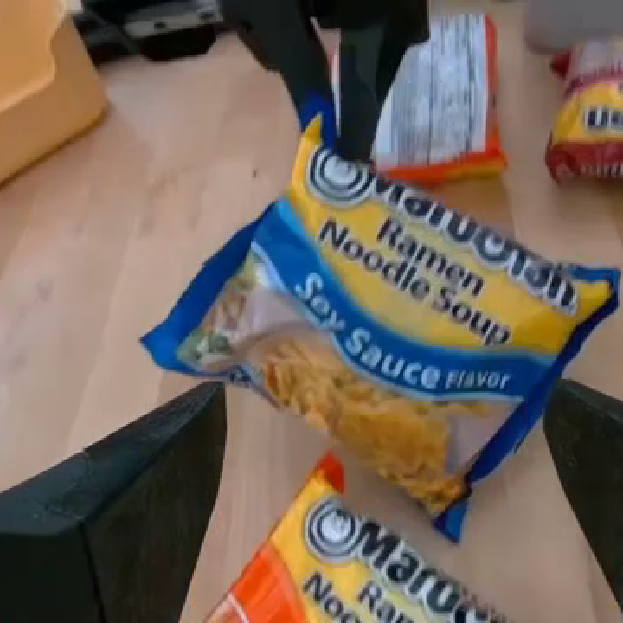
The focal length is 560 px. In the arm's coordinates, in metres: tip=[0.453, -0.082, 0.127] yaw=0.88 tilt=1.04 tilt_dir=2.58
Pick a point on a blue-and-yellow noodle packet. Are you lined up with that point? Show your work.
Blue-and-yellow noodle packet: pixel (371, 308)
Going straight down, the gripper lands at: (435, 557)
Error right in the image ≈ -0.009 m
Error up in the image ≈ 0.059 m
Image right, in the arm's axes = (cos(yaw), sin(yaw)) = (cos(0.88), sin(0.88)) = (0.637, 0.771)
Image up, in the arm's axes = (-sin(yaw), cos(yaw)) = (-0.771, 0.637)
Move = error right * image right + error up * image up = -0.009 * (0.637, 0.771) + 0.059 * (-0.771, 0.637) = (-0.051, 0.031) m
New position = tip + move = (0.453, -0.082) + (-0.051, 0.031) = (0.402, -0.051) m
Length of the move = sqrt((-0.051)^2 + 0.031^2) = 0.060 m
Lined up (within 0.02 m)? 0.060 >= 0.02, so no
